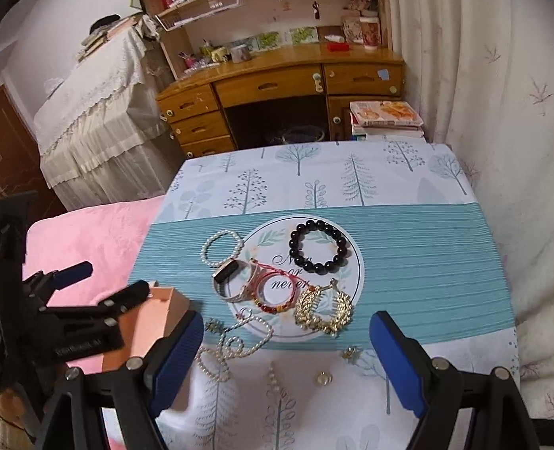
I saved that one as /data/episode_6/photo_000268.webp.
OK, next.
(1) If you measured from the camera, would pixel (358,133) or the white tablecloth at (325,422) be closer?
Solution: white tablecloth at (325,422)
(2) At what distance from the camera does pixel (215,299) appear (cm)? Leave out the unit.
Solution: 34.4
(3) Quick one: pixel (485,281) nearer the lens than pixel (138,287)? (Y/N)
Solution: N
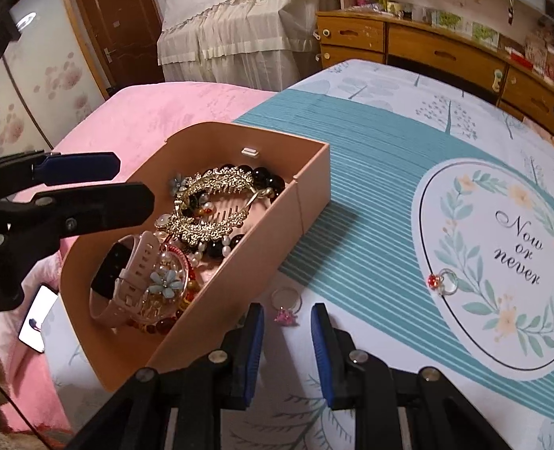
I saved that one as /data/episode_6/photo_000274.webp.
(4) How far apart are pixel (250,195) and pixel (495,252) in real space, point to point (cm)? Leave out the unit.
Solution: 18.9
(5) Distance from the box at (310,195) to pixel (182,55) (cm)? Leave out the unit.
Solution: 196.5
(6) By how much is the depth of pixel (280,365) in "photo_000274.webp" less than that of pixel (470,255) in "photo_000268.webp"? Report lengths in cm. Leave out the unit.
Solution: 17.2
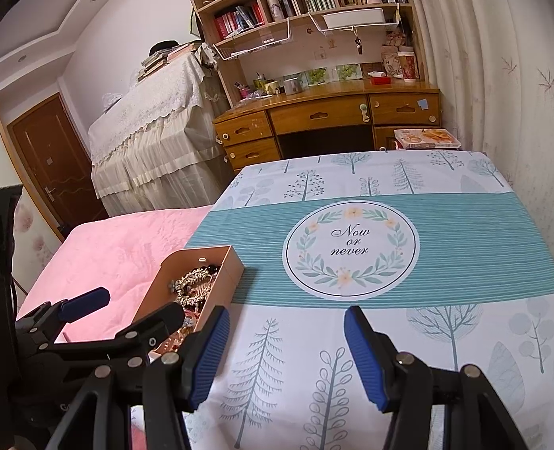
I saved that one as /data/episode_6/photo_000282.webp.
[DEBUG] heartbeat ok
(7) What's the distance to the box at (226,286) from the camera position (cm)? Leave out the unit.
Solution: 32.1
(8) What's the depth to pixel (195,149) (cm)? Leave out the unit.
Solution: 133.3
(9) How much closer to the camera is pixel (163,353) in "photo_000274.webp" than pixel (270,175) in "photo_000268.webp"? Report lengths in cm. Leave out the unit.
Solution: 40.4
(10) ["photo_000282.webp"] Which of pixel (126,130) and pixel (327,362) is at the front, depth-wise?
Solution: pixel (327,362)
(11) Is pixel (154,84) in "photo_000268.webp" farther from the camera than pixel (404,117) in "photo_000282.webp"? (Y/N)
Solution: Y
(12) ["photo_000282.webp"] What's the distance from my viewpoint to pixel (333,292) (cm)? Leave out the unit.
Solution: 28.8
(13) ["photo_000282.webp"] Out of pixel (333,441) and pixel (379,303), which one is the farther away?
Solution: pixel (379,303)
